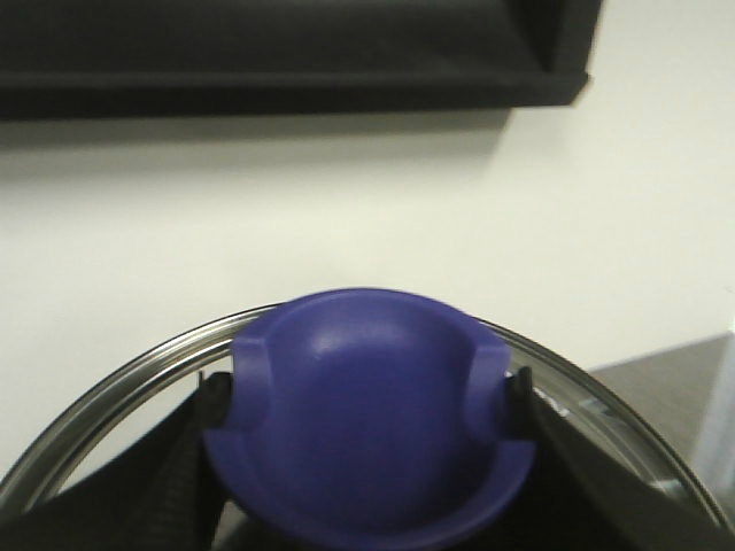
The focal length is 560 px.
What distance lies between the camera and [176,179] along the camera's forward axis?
38.0 cm

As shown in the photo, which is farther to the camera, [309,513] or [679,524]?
[309,513]

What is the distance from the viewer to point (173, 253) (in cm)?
39.3

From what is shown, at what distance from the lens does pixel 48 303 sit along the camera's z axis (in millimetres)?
369

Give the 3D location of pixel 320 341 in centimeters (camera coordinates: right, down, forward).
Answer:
(-1.0, 1.9, 12.2)

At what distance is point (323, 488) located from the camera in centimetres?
10.0

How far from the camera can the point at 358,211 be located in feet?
1.46

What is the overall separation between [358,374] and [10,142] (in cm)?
31.3

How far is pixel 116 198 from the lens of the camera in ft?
1.21

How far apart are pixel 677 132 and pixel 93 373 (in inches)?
21.95

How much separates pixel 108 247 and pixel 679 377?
1.902 feet

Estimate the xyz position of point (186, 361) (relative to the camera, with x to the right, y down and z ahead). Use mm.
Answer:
(-56, 33, 175)

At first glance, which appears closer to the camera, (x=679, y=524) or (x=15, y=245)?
(x=679, y=524)

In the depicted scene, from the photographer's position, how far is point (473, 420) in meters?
0.11

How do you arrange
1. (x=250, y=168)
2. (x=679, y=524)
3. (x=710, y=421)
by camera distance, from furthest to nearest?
(x=710, y=421) → (x=250, y=168) → (x=679, y=524)

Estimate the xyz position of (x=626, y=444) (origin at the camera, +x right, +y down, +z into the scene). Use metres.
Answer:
(0.085, 0.063, 0.188)

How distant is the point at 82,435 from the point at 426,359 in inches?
4.08

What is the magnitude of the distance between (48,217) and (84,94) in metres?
0.11

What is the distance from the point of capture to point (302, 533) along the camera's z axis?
0.08 meters

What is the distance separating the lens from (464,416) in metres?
0.11

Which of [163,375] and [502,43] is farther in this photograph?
[502,43]

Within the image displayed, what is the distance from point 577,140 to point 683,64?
130 mm

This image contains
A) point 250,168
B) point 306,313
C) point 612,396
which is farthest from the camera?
point 250,168
